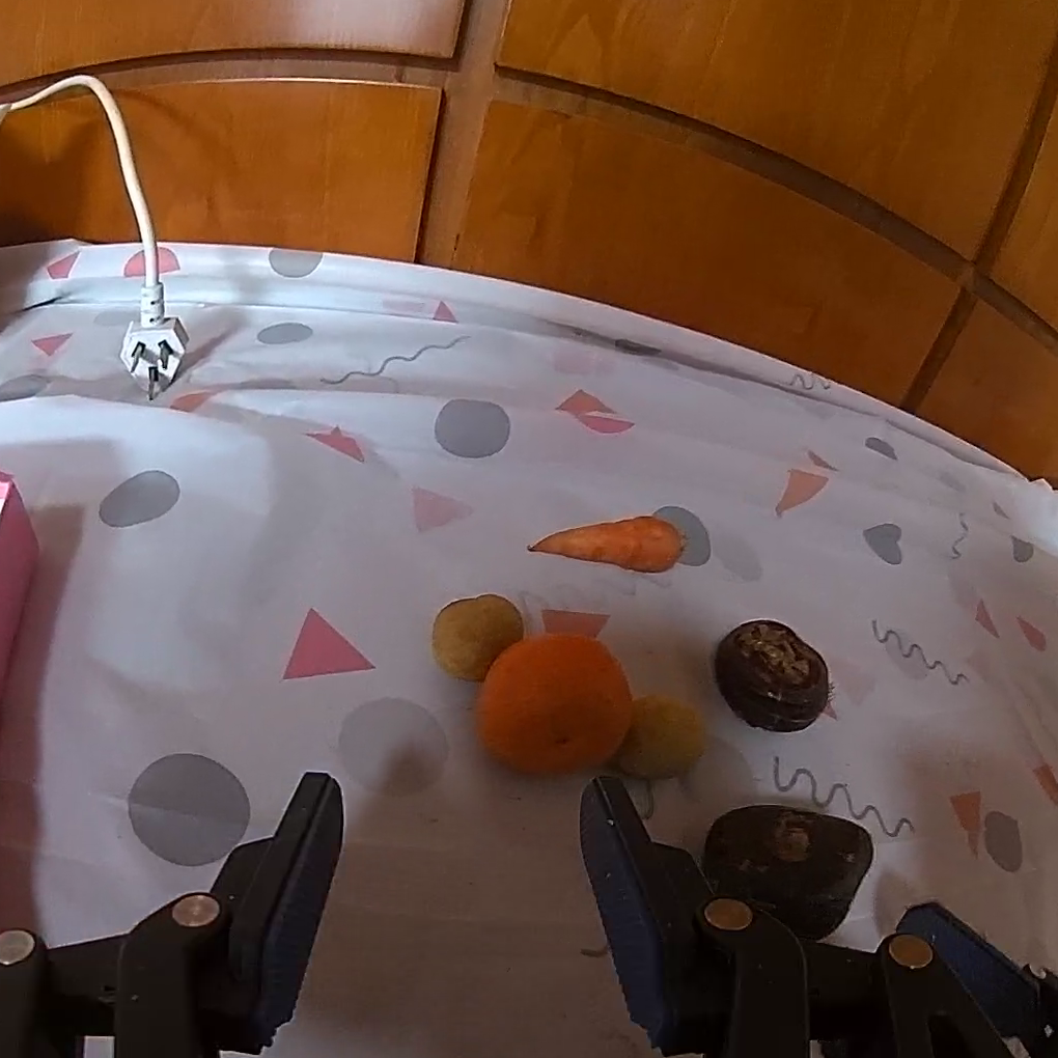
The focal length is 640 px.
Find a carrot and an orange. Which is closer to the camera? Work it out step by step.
Carrot: at (645, 540), depth ~ 23.3 cm
Orange: at (553, 710), depth ~ 15.6 cm
Depths: 15.6 < 23.3
Answer: orange
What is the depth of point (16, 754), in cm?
13.8
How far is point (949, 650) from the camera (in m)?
0.256
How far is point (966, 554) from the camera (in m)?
0.292
